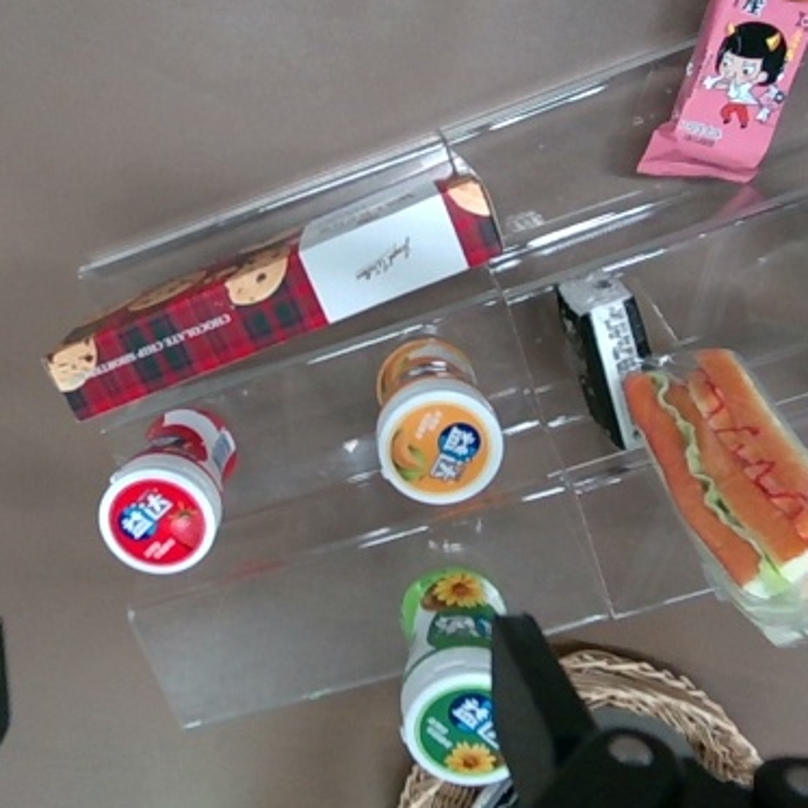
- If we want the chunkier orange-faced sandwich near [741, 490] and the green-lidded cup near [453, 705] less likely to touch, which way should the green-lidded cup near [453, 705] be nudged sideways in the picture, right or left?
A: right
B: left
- B
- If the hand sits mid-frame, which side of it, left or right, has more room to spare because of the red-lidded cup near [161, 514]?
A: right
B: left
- A
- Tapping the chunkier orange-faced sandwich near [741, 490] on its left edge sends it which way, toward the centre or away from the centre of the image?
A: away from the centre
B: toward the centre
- A
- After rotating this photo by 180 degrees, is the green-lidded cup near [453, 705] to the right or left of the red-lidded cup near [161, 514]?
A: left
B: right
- A
